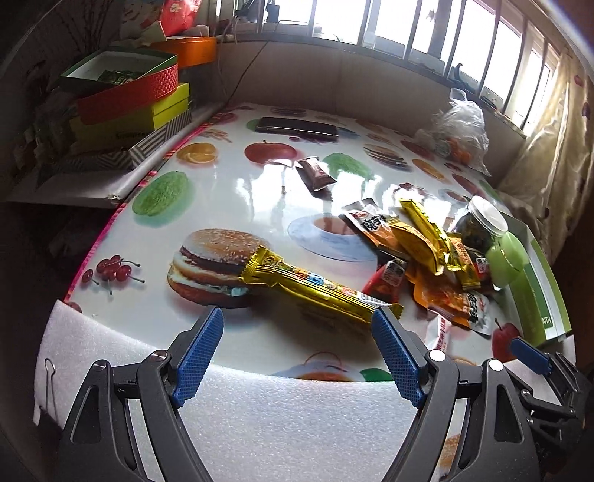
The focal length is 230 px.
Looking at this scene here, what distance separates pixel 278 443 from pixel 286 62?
719 mm

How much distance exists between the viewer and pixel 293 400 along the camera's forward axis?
0.129 m

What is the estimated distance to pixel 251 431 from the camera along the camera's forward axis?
0.361 ft

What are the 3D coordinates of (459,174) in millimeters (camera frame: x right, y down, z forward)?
(404, -183, 432)

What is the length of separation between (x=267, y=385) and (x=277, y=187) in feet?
0.726

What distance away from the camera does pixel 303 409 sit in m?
0.125

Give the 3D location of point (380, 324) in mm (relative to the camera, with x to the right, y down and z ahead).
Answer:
(41, 36, 101)

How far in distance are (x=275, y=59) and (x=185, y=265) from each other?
1.927 ft

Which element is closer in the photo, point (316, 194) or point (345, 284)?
point (345, 284)

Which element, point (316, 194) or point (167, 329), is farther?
point (316, 194)

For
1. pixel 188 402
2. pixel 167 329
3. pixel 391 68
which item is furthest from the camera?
pixel 391 68

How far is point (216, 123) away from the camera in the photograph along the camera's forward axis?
409 mm

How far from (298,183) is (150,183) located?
0.679 feet

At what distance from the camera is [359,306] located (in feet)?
0.529

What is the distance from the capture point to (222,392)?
0.126 meters

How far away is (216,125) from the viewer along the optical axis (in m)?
0.398

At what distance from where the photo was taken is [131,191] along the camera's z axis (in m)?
0.259

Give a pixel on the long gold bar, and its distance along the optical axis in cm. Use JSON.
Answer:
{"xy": [312, 286], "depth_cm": 16.7}
